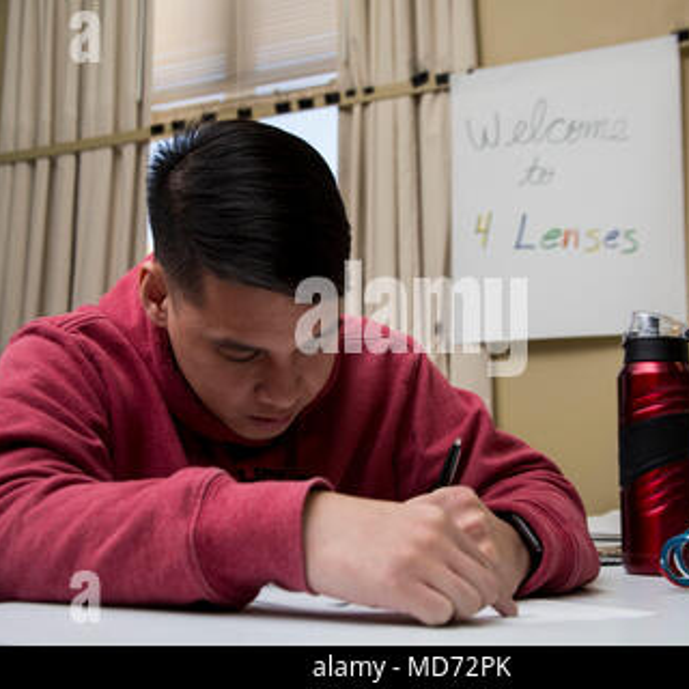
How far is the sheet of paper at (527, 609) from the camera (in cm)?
57.8
